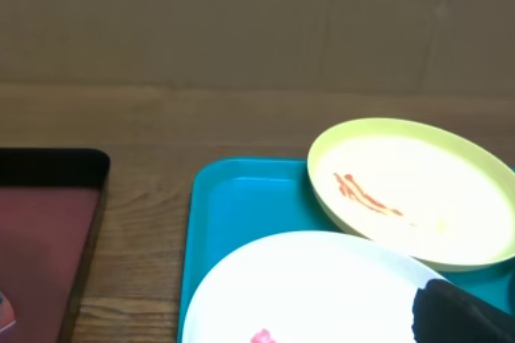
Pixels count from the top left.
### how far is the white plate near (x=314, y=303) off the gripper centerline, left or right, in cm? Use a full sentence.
The arm's lateral step to align the jaws with the white plate near (x=314, y=303) is 7.1 centimeters right.

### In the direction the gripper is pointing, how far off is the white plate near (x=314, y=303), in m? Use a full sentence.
The axial distance from the jaws to the white plate near (x=314, y=303) is 0.143 meters.

